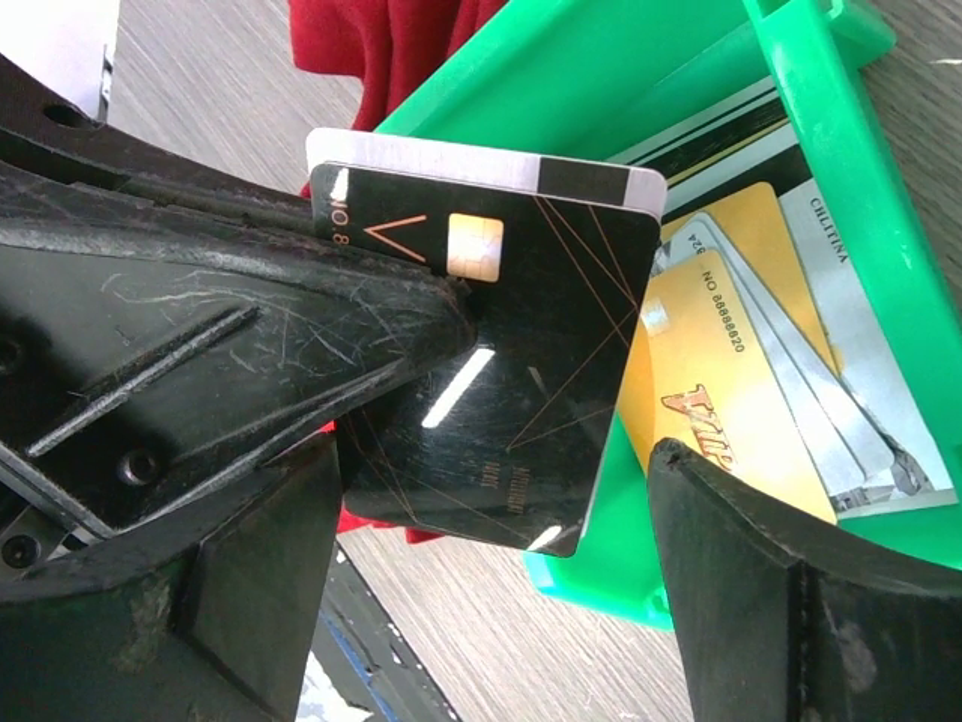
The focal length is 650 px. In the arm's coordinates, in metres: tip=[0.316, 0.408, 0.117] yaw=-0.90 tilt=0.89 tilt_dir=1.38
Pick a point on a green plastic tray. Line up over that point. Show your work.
Green plastic tray: pixel (580, 74)
Spot straight below the gripper: (496, 447)
Offset right in the picture ≈ -0.012 m, after correcting for the viewing angle (in raw pixels, the point is right of the landing spot)
Offset up in the picture ≈ 0.088 m
Picture right, in the arm's axes = (cos(yaw), sin(yaw)) = (cos(-0.90), sin(-0.90)) = (0.622, -0.783)
Picture up, in the arm's axes = (-sin(yaw), cos(yaw)) = (0.783, 0.622)
Move = offset right · picture right + offset up · picture up = -0.012 · (0.622, -0.783) + 0.088 · (0.783, 0.622) = (0.061, 0.064) m
Goal = tip + move = (0.316, 0.408) + (0.061, 0.064) = (0.377, 0.472) m
Length of the move = √(0.061² + 0.064²) = 0.088 m
Lined up to begin with (within 0.02 m)? 0.088 ≥ 0.02, so no
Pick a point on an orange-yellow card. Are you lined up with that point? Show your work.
Orange-yellow card: pixel (701, 397)
Spot straight below the gripper: (496, 447)
Offset right in the picture ≈ 0.017 m
Offset up in the picture ≈ -0.002 m
Picture right, in the arm's axes = (cos(yaw), sin(yaw)) = (cos(-0.90), sin(-0.90)) = (0.622, -0.783)
Picture up, in the arm's axes = (-sin(yaw), cos(yaw)) = (0.783, 0.622)
Move = offset right · picture right + offset up · picture up = 0.017 · (0.622, -0.783) + (-0.002) · (0.783, 0.622) = (0.009, -0.015) m
Goal = tip + move = (0.316, 0.408) + (0.009, -0.015) = (0.325, 0.393) m
Length of the move = √(0.009² + (-0.015)²) = 0.017 m
Lined up (within 0.02 m)? 0.017 < 0.02, so yes
